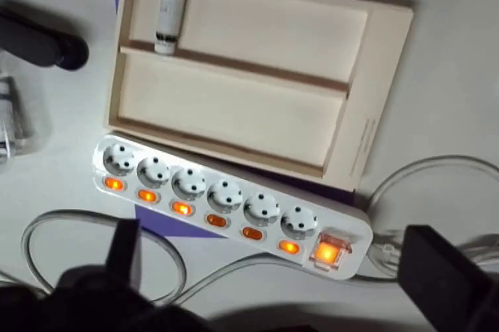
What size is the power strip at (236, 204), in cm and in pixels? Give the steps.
True span ≈ 31.4 cm
Opposite edges: (93, 153), (366, 251)
Span in the image = sqrt((366 - 93)^2 + (251 - 153)^2) = 290 px
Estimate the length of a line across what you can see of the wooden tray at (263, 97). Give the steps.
True span ≈ 28.6 cm
Opposite edges: (117, 49), (385, 100)
Span in the image = sqrt((385 - 117)^2 + (100 - 49)^2) = 273 px
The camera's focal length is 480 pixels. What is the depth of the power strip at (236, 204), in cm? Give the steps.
Distance = focal length * true span / span in the image = 480 * 31.4 / 290 = 52.0 cm
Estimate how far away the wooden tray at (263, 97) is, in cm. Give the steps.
Distance = focal length * true span / span in the image = 480 * 28.6 / 273 = 50.3 cm
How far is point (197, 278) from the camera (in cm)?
61.1
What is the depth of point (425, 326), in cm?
56.3
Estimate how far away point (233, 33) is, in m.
0.512
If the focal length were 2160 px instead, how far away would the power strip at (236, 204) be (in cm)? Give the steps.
Distance = focal length * true span / span in the image = 2160 * 31.4 / 290 = 233.9 cm
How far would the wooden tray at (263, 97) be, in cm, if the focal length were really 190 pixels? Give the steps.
Distance = focal length * true span / span in the image = 190 * 28.6 / 273 = 19.9 cm
